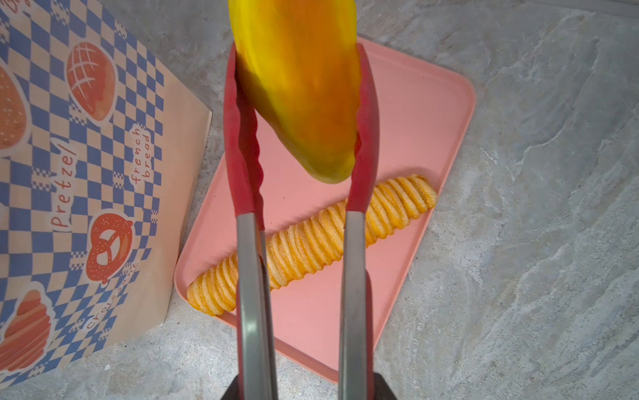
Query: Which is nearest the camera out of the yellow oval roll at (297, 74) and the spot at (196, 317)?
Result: The yellow oval roll at (297, 74).
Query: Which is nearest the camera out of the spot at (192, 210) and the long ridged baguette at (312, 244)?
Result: The long ridged baguette at (312, 244).
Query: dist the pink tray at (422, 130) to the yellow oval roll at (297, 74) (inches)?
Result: Roughly 11.3 in.
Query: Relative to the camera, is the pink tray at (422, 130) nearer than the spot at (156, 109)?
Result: No.
